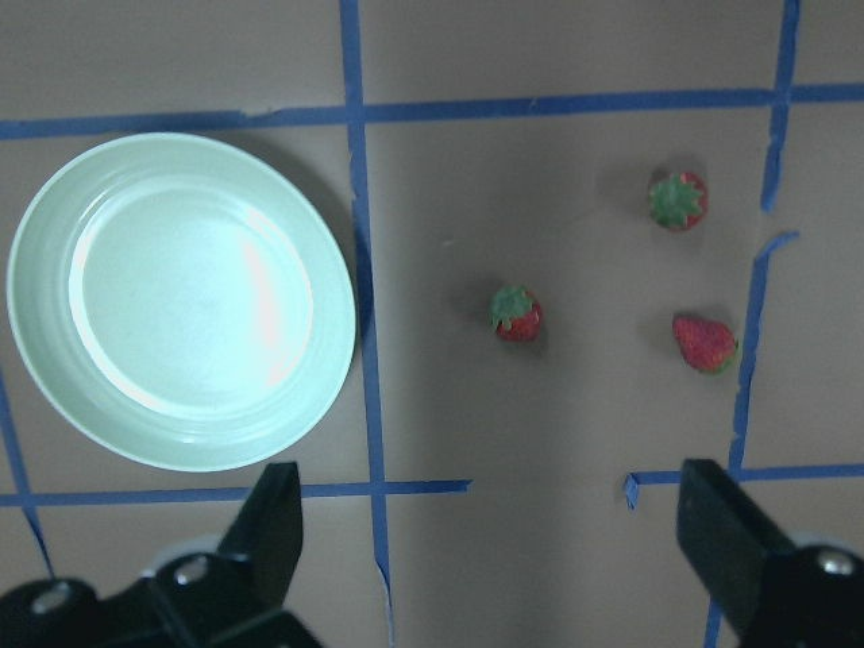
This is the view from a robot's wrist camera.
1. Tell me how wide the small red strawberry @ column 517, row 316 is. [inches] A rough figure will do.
1 in
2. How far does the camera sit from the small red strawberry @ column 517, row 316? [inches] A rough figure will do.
15 in
